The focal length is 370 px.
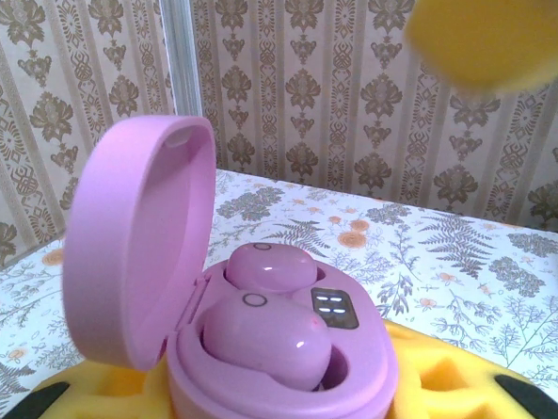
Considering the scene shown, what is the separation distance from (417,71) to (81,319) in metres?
0.620

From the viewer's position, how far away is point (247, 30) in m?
0.661

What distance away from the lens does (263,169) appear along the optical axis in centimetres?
78.9

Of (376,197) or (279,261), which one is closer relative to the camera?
(279,261)

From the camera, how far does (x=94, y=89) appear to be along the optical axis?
1.931 ft

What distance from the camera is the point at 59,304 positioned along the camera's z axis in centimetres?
42.0

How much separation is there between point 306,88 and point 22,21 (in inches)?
17.11

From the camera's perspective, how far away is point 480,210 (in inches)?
24.54

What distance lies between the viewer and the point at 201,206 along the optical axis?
93 mm

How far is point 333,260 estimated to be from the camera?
48.5cm

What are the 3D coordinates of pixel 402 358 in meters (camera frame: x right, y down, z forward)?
(0.022, 0.027, 0.067)

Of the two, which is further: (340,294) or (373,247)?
(373,247)

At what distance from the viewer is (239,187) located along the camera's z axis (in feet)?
2.211

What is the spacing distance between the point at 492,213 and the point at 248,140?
0.474 m

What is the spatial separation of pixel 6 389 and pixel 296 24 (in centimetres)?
62.3

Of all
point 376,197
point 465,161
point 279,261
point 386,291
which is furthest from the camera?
point 376,197

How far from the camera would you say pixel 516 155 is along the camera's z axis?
0.561m

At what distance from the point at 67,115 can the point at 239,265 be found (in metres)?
0.593

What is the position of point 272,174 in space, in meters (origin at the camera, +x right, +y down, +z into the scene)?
(-0.014, -0.074, 0.784)

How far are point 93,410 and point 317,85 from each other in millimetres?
652

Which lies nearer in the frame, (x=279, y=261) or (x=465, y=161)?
(x=279, y=261)

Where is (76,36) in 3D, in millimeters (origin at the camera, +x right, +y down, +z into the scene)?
(-307, -263, 542)

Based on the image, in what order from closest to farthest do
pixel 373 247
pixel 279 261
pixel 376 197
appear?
pixel 279 261
pixel 373 247
pixel 376 197
